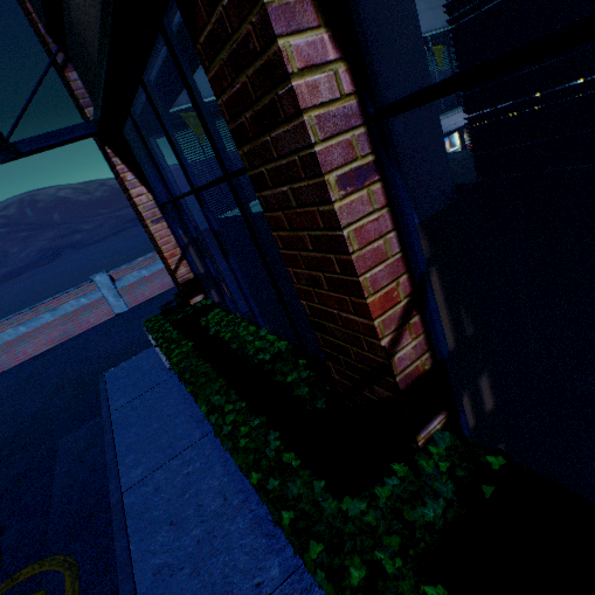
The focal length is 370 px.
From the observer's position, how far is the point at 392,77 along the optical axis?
1.56 metres

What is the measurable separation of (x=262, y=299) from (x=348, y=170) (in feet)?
13.1

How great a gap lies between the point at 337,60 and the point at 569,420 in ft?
6.83

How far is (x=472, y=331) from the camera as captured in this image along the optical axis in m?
2.05

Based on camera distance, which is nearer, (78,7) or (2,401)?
(78,7)

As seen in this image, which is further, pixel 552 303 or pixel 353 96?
pixel 552 303

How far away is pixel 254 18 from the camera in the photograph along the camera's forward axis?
1.36 metres

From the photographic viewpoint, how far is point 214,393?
134 inches

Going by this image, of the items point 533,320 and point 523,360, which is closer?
point 533,320

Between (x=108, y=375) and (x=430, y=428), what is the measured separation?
7.82 meters

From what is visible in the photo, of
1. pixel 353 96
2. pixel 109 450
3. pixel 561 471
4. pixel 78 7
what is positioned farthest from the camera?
pixel 109 450

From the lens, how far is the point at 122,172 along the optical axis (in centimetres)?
568

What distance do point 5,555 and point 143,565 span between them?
229 centimetres

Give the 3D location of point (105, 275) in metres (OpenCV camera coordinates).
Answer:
(-6.61, -0.76, 13.45)

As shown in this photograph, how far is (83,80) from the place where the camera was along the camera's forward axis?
5201mm

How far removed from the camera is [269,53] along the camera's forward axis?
1383 mm

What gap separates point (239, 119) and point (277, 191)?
373 millimetres

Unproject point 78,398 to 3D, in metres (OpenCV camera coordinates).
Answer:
(-4.49, 2.09, 7.98)

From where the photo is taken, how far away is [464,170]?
204 centimetres

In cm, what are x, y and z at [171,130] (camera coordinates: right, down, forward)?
(-124, -166, 385)

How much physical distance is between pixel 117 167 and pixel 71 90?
1.11 m

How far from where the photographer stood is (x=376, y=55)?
151 cm

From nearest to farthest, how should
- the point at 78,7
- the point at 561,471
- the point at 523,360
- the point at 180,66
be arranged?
the point at 523,360 → the point at 561,471 → the point at 180,66 → the point at 78,7
